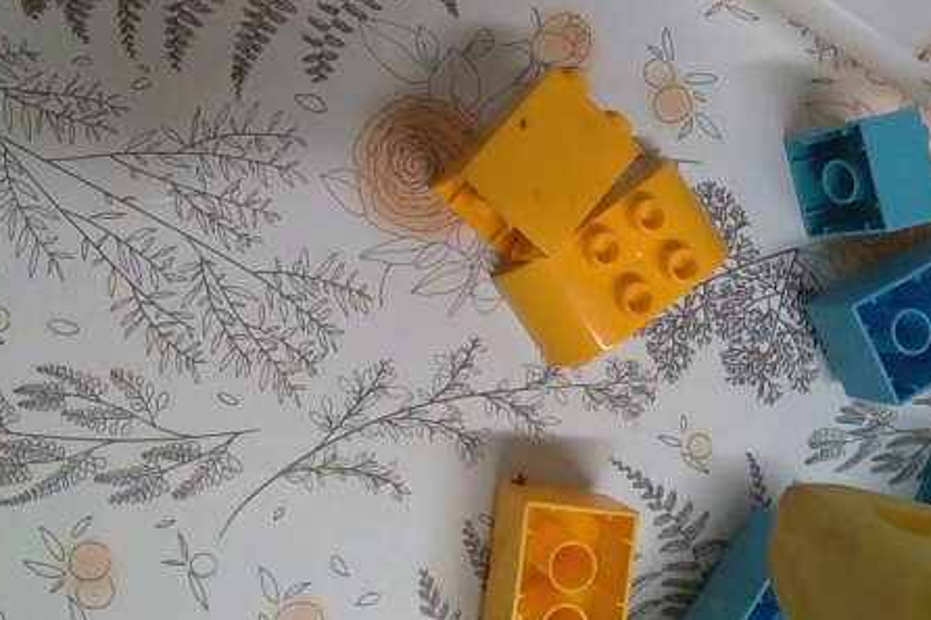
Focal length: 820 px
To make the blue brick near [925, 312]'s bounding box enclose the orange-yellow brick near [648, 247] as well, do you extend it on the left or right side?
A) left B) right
A
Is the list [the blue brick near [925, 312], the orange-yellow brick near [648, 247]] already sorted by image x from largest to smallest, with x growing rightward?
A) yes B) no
A
